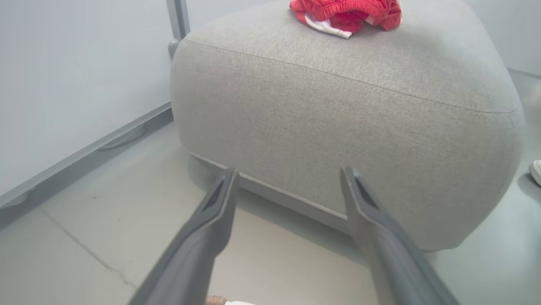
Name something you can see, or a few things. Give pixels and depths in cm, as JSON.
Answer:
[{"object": "grey seat", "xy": [351, 115], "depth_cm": 31.2}, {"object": "metal post", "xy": [175, 0], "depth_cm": 69.1}]

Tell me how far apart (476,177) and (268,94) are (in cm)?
28.3

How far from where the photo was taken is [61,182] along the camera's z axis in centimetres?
63.8

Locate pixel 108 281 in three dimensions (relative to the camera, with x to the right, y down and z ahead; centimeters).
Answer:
(-28.2, 22.4, 45.2)

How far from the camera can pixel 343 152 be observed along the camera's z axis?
336 mm

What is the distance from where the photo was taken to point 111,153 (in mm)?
724

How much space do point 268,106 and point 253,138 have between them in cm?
6.6

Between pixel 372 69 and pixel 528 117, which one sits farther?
pixel 528 117

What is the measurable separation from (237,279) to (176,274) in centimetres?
43.7

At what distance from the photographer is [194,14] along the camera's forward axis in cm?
76.0

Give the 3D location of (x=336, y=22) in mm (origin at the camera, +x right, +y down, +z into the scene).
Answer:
(96, -189, 358)

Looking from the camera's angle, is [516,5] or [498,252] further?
[516,5]

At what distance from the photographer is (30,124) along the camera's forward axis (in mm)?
505

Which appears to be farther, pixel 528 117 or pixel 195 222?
pixel 528 117

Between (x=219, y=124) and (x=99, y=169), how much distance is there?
1.424ft

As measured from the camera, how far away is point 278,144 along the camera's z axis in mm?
389

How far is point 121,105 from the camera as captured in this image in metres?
0.658

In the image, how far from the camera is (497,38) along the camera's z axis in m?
1.035
